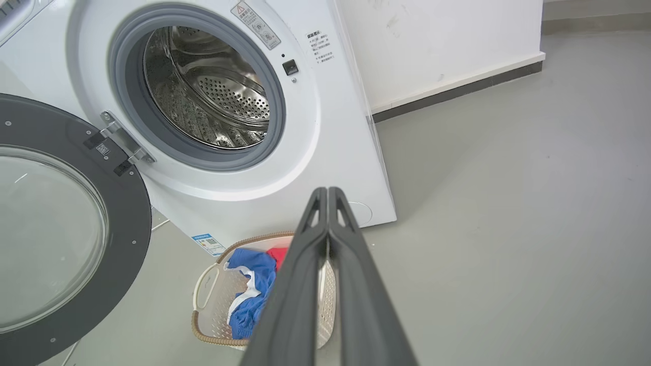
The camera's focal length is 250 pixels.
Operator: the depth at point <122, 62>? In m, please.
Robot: about 0.448 meters
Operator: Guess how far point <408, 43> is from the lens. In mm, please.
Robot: about 912 millimeters
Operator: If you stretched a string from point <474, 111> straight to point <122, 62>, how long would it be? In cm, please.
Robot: about 105.0 centimeters
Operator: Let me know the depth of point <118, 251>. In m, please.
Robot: about 0.513 meters
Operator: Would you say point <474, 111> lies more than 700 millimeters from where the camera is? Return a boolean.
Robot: true
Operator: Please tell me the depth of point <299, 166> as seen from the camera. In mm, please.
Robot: about 570 millimeters
